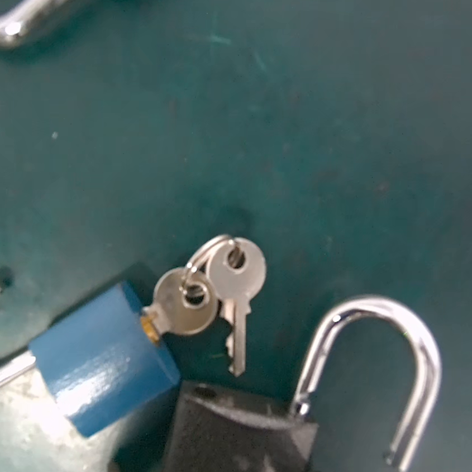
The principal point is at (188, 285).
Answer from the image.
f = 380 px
Question: Where is the blue padlock located with respect to the camera? Answer as x, y, z in mm, with axes x right, y down, z forward.
Answer: (-24, 16, 81)

Question: Output the position of the key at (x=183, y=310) relative to the camera: x, y, z in mm, axes x right, y down, z forward.
Answer: (-6, 6, 84)

Question: Identify the silver shackle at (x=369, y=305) and give its position relative to the camera as x, y, z in mm, using the axes x right, y down, z forward.
Answer: (34, 5, 82)

